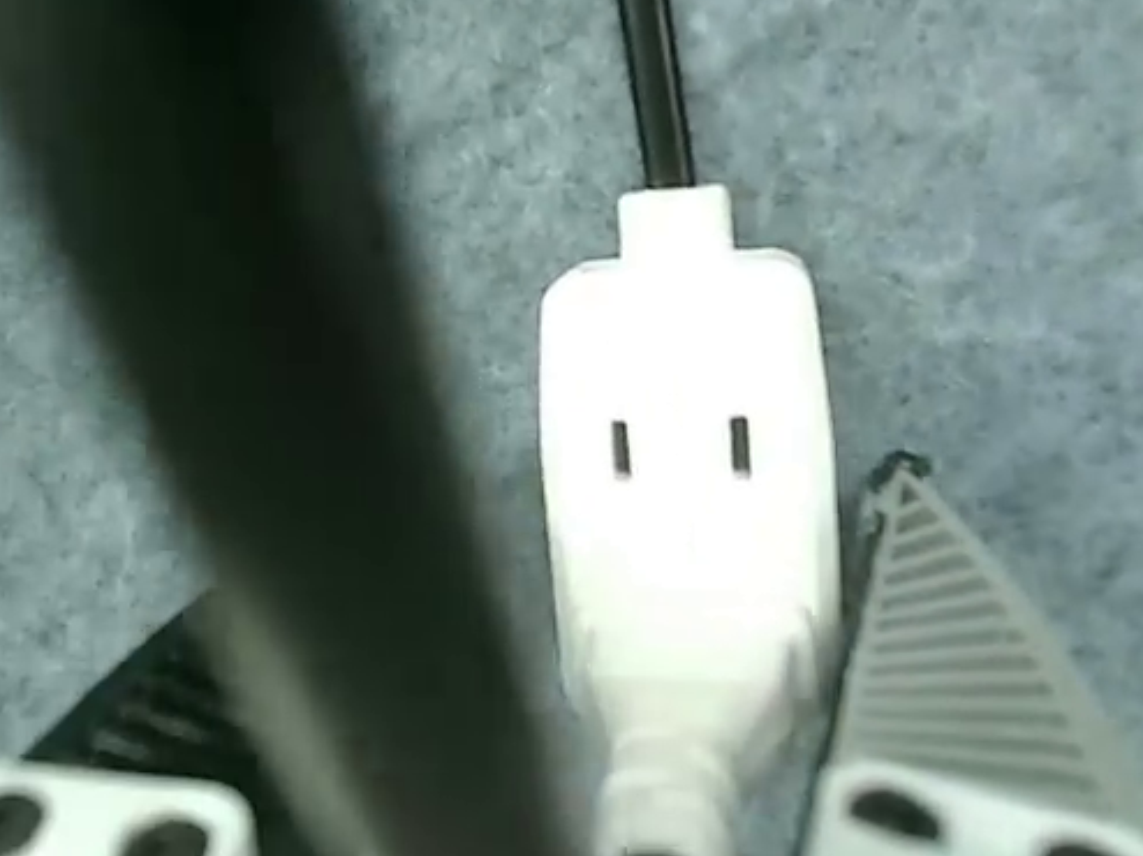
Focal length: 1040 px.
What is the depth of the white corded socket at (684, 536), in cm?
10.2
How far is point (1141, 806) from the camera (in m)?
0.07
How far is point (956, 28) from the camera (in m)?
0.11
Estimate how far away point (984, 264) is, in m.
0.12
